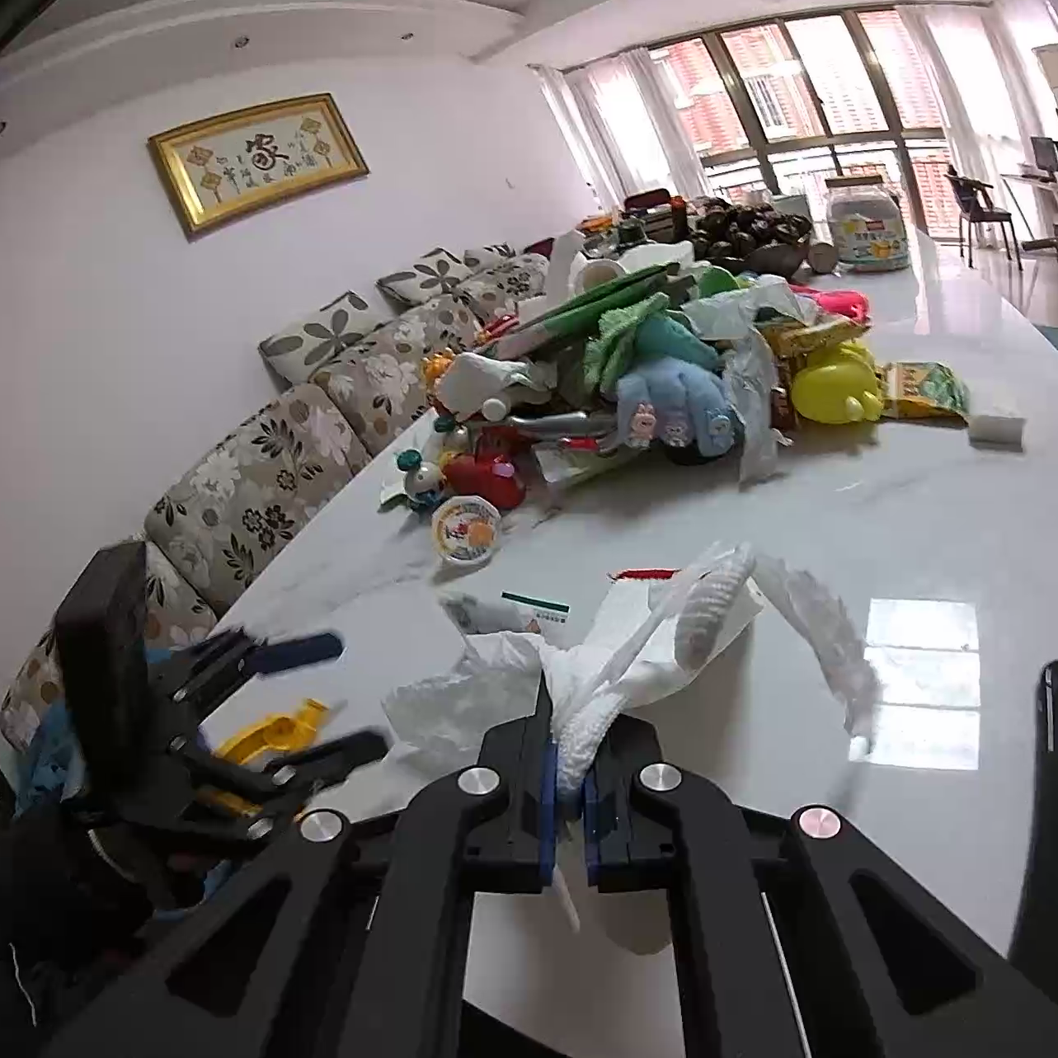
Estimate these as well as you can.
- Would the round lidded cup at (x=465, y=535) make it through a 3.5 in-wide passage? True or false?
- true
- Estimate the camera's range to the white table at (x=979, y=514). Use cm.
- It's roughly 19.1 cm from the lens.
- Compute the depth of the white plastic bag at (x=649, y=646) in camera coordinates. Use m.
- 0.113 m or so.
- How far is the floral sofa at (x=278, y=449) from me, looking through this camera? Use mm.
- It's 1382 mm away.
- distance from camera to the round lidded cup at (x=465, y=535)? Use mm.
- Looks like 335 mm.
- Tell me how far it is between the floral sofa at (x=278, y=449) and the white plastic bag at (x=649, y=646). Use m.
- Around 1.620 m.
